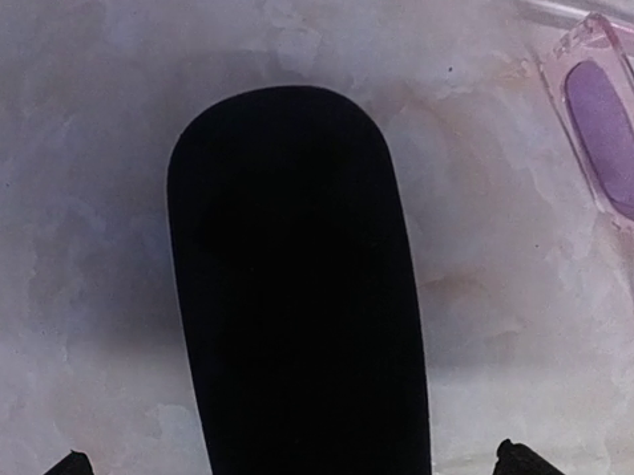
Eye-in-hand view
How much is the distance from pixel x=290, y=163 to pixel x=279, y=446 in cm? Tell me briefly.
Answer:
Close to 7.2 cm.
Give a pixel on a black case, and its distance along the optical axis in cm. (Use "n/a" if it's out of view.)
Answer:
x=297, y=315, 11.3 cm
Using depth, how far is pixel x=452, y=138 from pixel x=570, y=295 in cm? Answer in a sentence.
Answer:
I get 6.6 cm.
